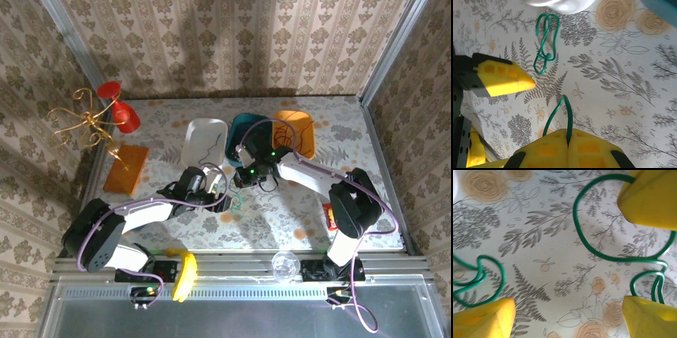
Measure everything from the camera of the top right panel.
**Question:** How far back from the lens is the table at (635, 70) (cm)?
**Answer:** 14.5 centimeters

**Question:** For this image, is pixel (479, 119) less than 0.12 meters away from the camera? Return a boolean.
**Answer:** false

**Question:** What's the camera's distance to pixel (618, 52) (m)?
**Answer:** 0.151 meters

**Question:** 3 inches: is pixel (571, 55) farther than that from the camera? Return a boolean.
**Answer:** true

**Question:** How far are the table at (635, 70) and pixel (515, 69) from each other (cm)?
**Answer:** 13.2 centimeters

